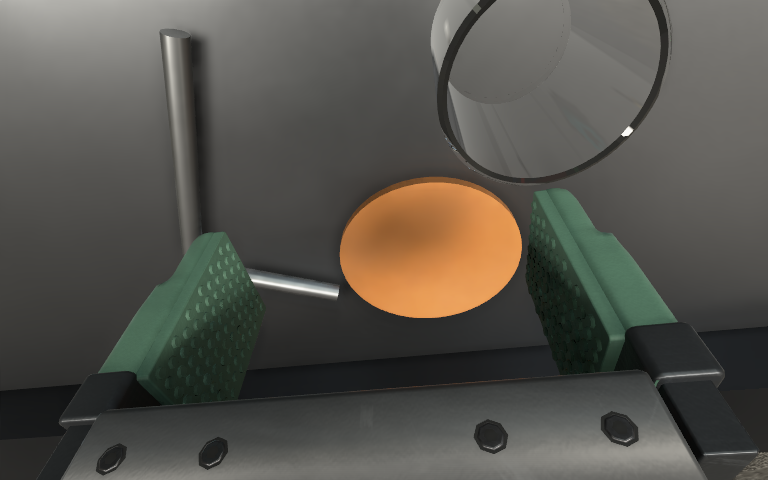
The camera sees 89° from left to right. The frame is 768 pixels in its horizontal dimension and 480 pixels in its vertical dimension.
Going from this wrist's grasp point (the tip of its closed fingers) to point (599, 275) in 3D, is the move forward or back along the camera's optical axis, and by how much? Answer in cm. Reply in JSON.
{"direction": "back", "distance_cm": 4.7}

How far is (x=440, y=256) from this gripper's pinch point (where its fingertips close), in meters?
0.082

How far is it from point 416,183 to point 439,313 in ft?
0.300

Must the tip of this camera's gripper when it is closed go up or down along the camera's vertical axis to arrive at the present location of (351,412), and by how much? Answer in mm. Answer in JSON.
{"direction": "down", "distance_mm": 22}

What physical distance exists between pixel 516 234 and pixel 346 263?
0.293 feet

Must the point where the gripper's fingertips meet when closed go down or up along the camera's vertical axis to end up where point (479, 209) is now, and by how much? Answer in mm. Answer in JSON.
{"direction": "up", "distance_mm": 20}

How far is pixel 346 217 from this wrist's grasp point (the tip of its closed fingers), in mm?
72

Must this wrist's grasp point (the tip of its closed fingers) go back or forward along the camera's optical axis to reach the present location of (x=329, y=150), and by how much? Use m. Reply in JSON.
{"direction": "forward", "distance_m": 0.044}

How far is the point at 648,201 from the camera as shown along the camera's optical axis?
0.625 feet

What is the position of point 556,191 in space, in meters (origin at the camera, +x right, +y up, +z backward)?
(0.048, 0.014, -0.110)

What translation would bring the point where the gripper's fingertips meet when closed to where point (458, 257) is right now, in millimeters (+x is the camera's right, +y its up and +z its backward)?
(40, -4, -76)

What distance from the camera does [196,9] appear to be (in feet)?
0.463

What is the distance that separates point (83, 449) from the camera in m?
0.066

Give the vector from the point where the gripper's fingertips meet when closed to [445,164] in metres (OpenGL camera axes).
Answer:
(0.029, 0.040, -0.048)

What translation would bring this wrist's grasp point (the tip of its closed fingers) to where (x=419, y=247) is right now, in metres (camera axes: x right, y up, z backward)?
(0.019, 0.002, -0.072)

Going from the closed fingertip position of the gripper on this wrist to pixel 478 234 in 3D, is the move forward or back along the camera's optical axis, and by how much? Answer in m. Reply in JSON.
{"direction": "forward", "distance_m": 0.066}

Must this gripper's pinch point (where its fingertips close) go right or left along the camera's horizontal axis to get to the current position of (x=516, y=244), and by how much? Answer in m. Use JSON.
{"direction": "right", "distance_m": 0.068}

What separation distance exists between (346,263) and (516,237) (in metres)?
0.089

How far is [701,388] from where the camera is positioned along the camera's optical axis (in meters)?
0.064

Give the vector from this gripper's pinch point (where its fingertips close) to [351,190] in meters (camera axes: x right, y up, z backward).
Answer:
(-0.015, 0.029, -0.058)
